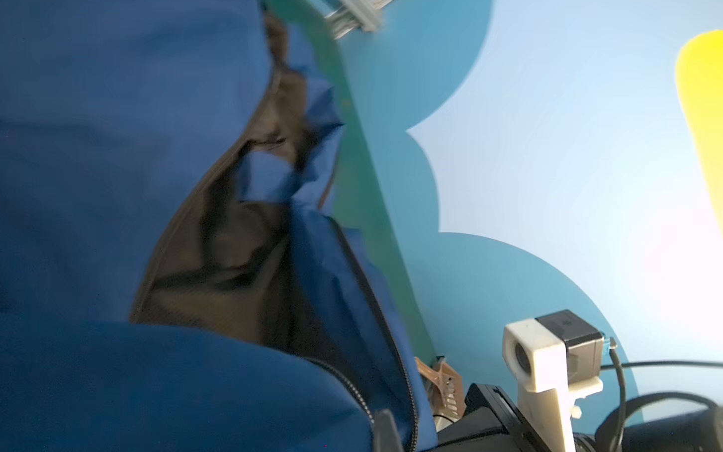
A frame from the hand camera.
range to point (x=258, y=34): 0.302 metres.
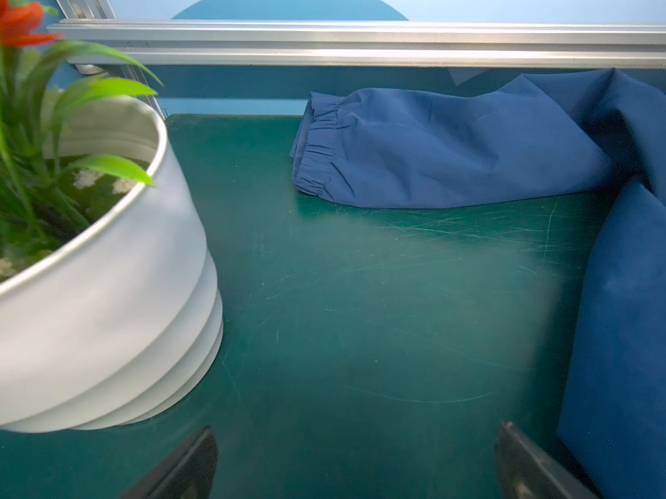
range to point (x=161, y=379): 0.128 metres.
